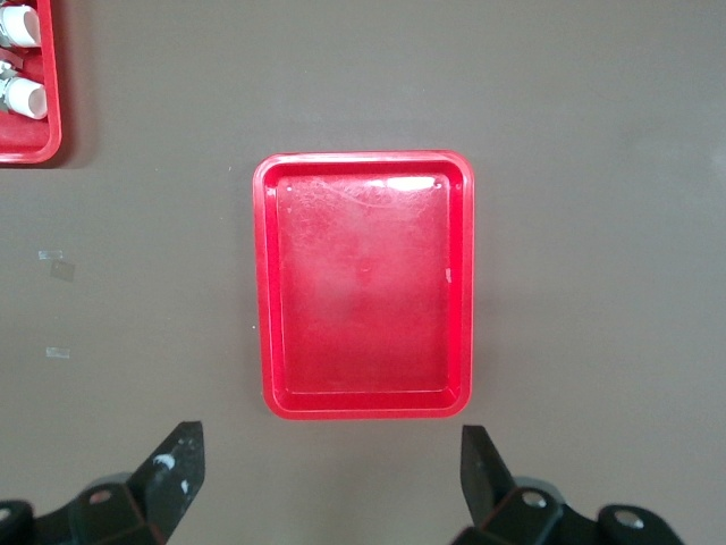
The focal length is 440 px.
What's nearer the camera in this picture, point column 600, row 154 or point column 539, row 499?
Point column 539, row 499.
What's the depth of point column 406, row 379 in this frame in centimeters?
58.3 centimetres.
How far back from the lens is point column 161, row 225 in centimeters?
56.2 centimetres.
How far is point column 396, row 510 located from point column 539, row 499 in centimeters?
57.8 centimetres.
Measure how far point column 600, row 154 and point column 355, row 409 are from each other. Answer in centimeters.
44.6 centimetres.
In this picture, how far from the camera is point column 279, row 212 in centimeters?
55.8 centimetres.
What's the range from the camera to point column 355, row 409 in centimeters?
56.3 centimetres.
